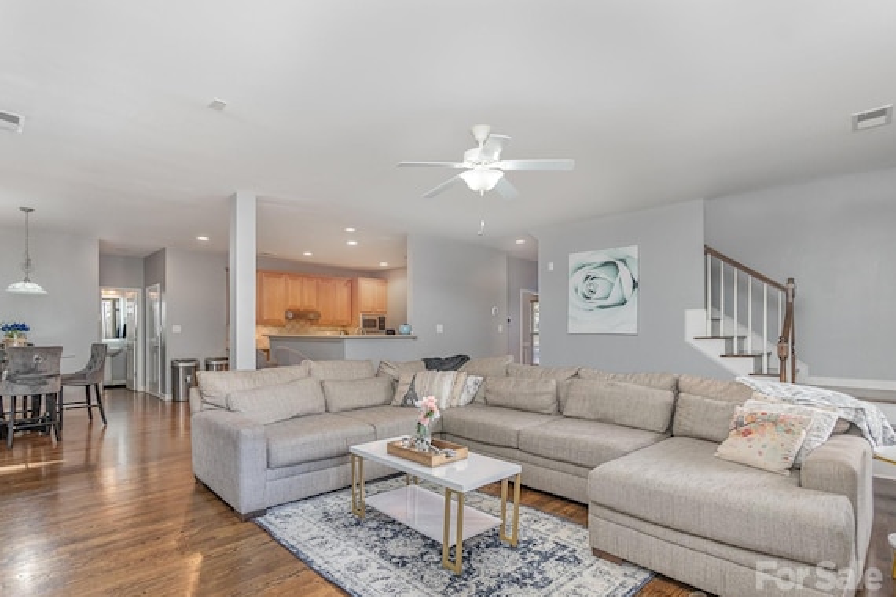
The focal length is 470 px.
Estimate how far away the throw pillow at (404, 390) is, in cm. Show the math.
Endpoints: (407, 372), (399, 406)
Physical span ≈ 32.9 cm
Apparent span = √((407 - 399)² + (406 - 372)²) = 35 px
Distance = focal length × physical span / apparent span = 470 × 32.9 / 35 = 441.8 cm
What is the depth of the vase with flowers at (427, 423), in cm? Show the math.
Endpoints: (427, 395), (428, 450)
Physical span ≈ 34.2 cm
Apparent span = √((428 - 427)² + (450 - 395)²) = 55 px
Distance = focal length × physical span / apparent span = 470 × 34.2 / 55 = 292.3 cm
